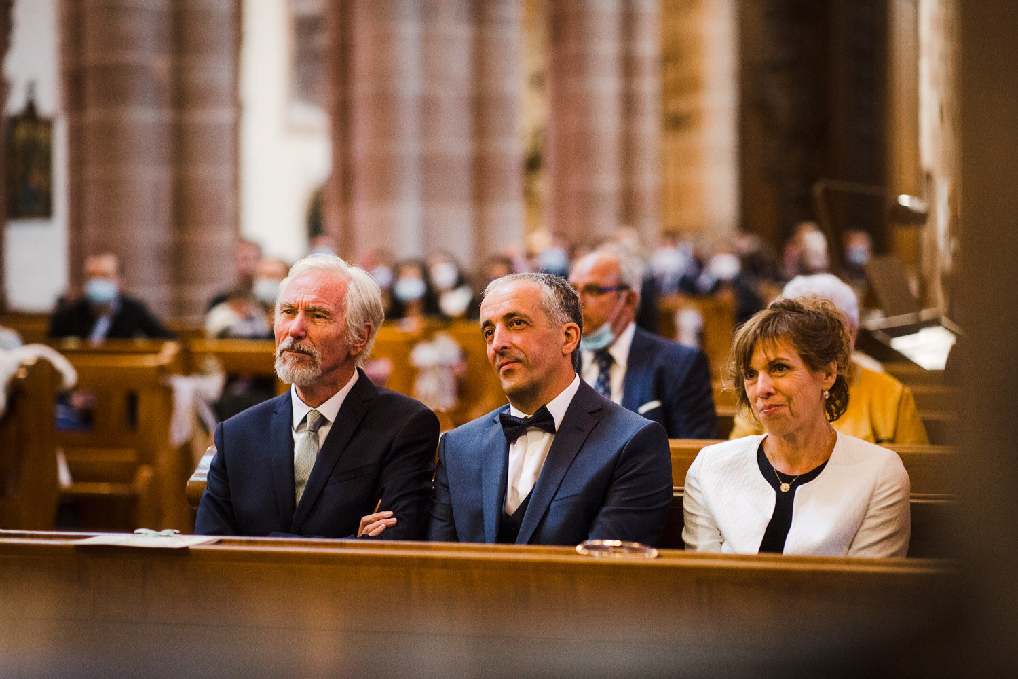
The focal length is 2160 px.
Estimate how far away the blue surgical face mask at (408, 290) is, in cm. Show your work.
Opposite edges: (393, 289), (426, 289)
Physical size ≈ 29.0 cm
Size in pixels = 426 - 393 = 33 px
Depth = focal length · physical size / size in pixels = 2160 · 29.0 / 33 = 1898.2 cm
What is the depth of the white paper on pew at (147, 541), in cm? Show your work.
Opposite edges: (78, 540), (215, 542)
Physical size ≈ 25.2 cm
Size in pixels = √((215 - 78)² + (542 - 540)²) = 137 px
Depth = focal length · physical size / size in pixels = 2160 · 25.2 / 137 = 397.3 cm
